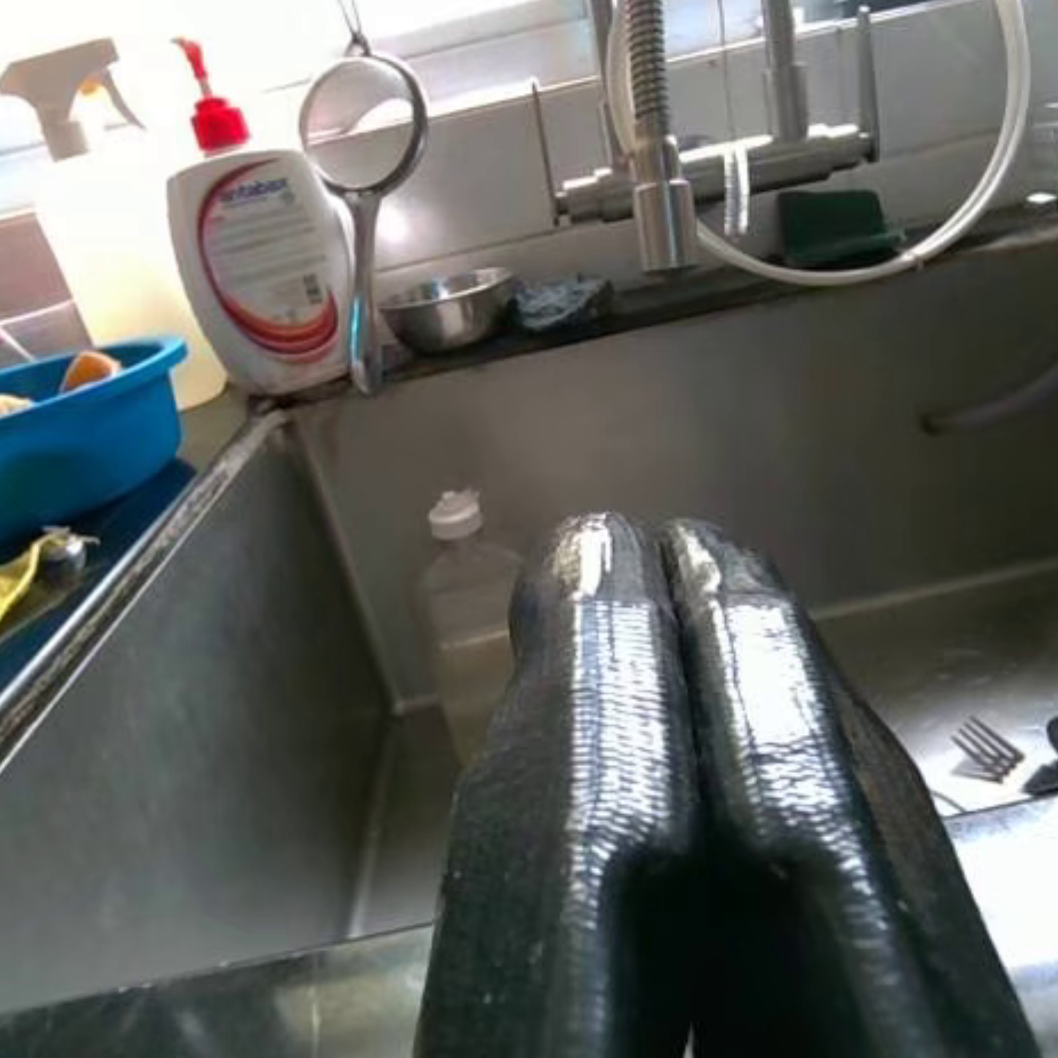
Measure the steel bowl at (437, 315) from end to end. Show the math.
Real size ≈ 7.6 cm
Opposite edges: (391, 327), (515, 296)
Apparent size = √((515 - 391)² + (327 - 296)²) = 128 px
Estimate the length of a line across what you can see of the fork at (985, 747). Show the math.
Real size ≈ 3.5 cm
Opposite edges: (963, 725), (1008, 770)
Apparent size = √((1008 - 963)² + (770 - 725)²) = 64 px
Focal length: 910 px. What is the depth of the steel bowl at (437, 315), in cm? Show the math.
Distance from the camera = focal length · real size / apparent size = 910 · 7.6 / 128 = 54.0 cm
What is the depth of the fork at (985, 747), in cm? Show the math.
Distance from the camera = focal length · real size / apparent size = 910 · 3.5 / 64 = 49.8 cm
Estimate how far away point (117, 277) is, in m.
0.526
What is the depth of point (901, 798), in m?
0.061
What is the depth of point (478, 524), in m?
0.502
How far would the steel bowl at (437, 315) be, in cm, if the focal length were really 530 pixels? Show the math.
Distance from the camera = focal length · real size / apparent size = 530 · 7.6 / 128 = 31.5 cm
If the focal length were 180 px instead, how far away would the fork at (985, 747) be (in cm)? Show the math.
Distance from the camera = focal length · real size / apparent size = 180 · 3.5 / 64 = 9.8 cm
